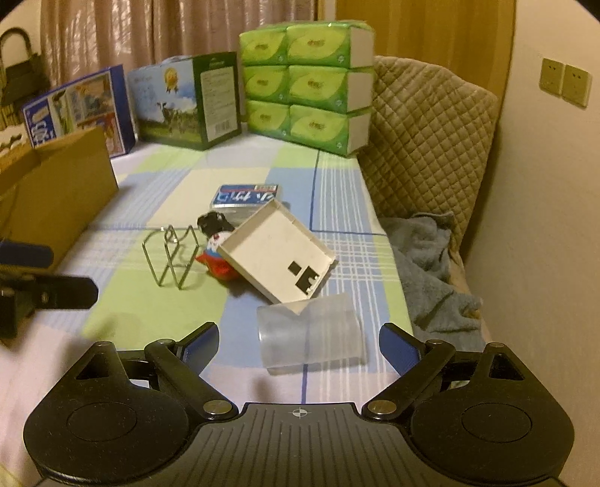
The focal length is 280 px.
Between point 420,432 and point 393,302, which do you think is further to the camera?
point 393,302

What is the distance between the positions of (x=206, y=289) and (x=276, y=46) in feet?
1.509

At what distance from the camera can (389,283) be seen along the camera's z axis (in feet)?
0.885

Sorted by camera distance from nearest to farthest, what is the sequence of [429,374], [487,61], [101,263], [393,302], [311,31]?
[429,374]
[393,302]
[101,263]
[311,31]
[487,61]

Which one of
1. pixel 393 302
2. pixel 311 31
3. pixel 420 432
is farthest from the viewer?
pixel 311 31

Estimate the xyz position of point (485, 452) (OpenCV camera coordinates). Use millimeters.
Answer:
(37, 38, 36)

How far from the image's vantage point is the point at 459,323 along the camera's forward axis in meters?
0.552

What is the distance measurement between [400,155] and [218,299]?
1.921 ft

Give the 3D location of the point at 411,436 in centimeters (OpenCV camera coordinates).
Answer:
(2.3, 3.7, 4.6)

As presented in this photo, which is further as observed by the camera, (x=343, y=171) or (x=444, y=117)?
(x=444, y=117)

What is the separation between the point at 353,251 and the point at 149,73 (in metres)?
0.578

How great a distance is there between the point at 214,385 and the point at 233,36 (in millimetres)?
1537

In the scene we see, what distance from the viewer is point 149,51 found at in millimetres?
1059

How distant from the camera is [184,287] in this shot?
264mm

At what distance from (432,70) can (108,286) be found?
2.476 feet

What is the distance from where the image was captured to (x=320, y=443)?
4.7 centimetres

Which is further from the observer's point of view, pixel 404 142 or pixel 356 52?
pixel 404 142

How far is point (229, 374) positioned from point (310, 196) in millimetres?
270

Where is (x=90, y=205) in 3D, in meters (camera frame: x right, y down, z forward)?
(-0.328, -0.084, 0.345)

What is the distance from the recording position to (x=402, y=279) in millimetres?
530

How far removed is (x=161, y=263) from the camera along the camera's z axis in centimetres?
28.8

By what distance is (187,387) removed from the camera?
64 mm

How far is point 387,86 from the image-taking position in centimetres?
54.0
